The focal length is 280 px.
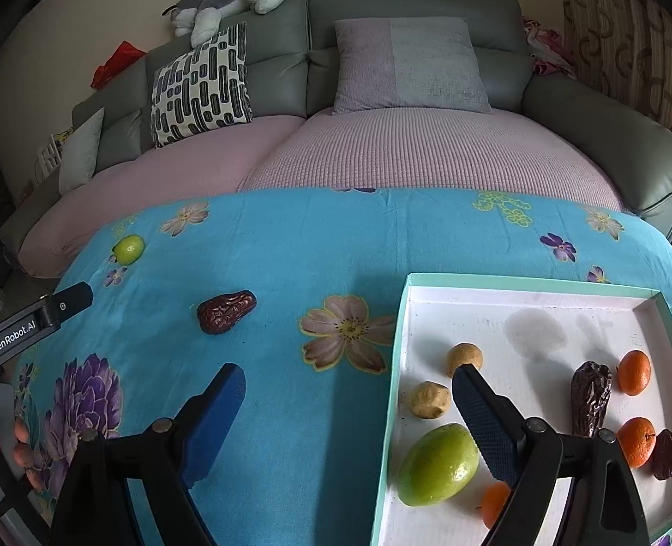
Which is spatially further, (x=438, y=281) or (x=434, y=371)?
(x=438, y=281)

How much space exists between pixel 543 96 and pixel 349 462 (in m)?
0.970

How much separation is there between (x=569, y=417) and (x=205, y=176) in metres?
0.651

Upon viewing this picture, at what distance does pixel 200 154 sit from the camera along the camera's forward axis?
0.597 m

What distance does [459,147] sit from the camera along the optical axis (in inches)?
16.18

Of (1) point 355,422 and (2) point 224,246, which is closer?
(1) point 355,422

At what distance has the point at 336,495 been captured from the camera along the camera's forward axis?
0.431 feet

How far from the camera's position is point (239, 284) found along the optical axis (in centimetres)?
26.8

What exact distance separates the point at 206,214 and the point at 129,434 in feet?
0.980

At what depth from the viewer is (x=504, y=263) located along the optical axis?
0.774 ft

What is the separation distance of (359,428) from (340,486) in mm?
41

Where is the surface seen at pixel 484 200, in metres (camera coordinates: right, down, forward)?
(0.182, -0.093, 0.308)

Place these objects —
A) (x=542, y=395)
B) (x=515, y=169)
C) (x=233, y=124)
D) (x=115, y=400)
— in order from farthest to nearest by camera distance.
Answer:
(x=233, y=124) > (x=515, y=169) > (x=115, y=400) > (x=542, y=395)

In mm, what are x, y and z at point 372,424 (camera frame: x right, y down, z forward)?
(23, 97, 162)

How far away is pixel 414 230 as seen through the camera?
283 millimetres

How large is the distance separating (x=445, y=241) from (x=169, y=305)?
294 mm

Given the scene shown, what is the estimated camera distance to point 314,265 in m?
0.272

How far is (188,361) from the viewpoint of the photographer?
0.214 metres

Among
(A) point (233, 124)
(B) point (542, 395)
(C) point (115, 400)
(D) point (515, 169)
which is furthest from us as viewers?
(A) point (233, 124)

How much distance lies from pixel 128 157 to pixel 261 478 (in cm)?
138.3

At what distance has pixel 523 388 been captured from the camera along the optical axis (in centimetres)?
15.4

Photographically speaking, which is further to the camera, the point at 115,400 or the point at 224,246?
the point at 224,246

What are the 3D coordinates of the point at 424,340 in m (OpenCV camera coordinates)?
(0.065, 0.049, 0.196)
